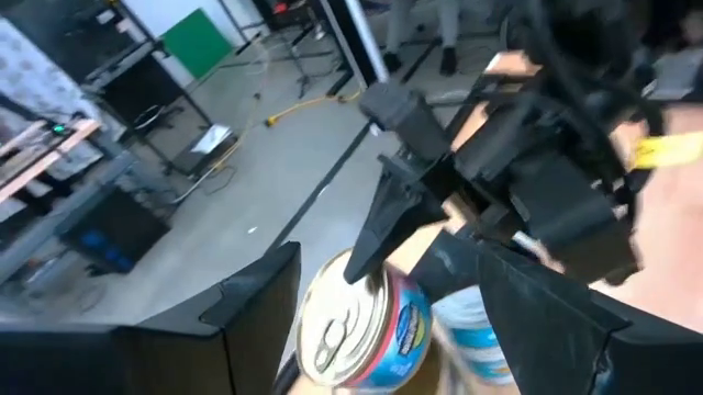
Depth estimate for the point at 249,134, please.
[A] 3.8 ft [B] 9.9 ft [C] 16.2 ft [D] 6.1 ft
[B] 9.9 ft
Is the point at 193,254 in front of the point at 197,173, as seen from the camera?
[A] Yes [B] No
[A] Yes
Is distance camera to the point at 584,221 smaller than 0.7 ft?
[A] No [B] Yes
[B] Yes
